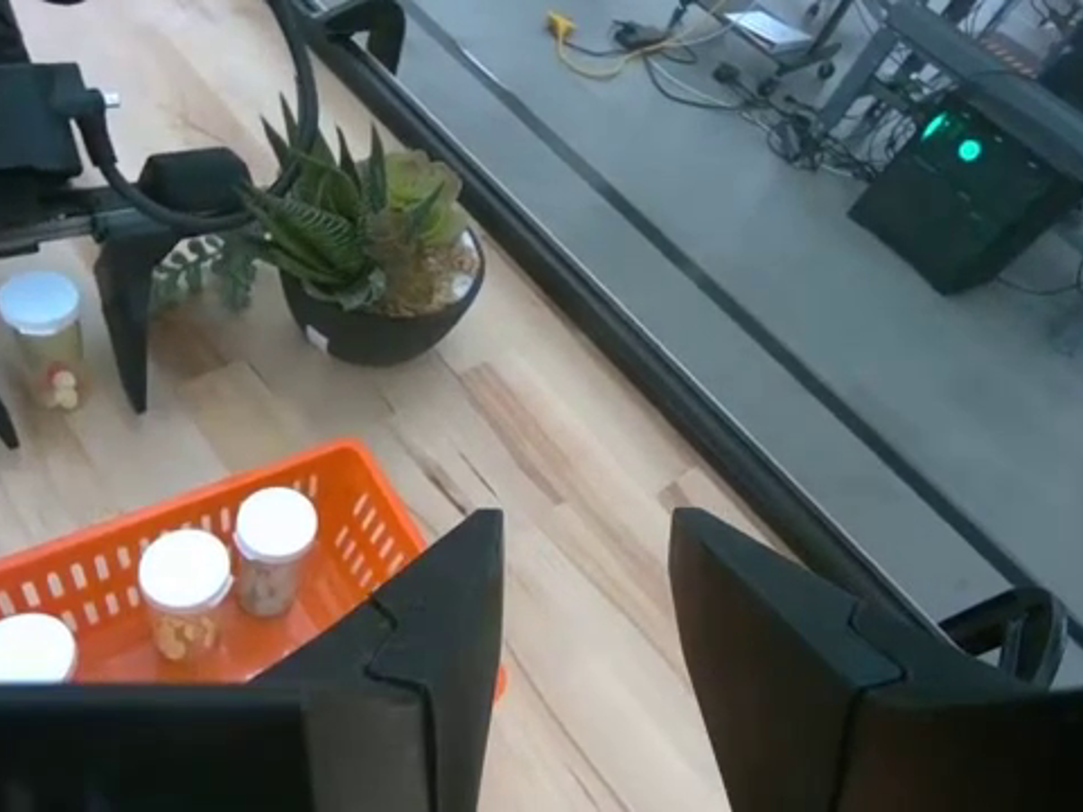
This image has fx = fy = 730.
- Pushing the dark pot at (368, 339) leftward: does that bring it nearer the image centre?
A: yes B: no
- B: no
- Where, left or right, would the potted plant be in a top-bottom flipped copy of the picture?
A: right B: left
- B: left
